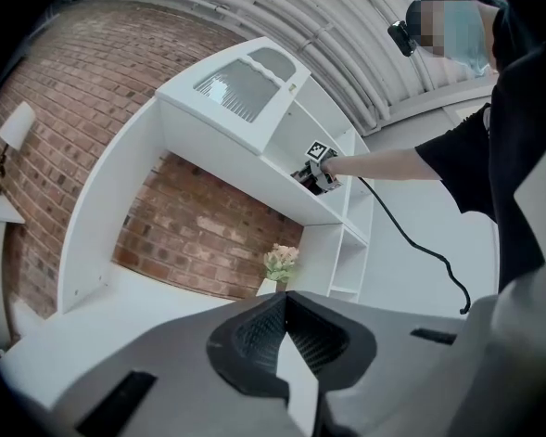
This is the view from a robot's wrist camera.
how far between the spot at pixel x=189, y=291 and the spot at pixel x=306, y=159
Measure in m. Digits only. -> 0.796
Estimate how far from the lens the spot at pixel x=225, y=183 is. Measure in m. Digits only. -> 0.600
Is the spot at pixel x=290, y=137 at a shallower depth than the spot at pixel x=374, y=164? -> No.
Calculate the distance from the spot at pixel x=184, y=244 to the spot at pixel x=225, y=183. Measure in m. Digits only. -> 0.305
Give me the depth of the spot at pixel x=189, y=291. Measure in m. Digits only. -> 0.431
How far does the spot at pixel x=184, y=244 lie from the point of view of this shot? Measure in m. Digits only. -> 0.497
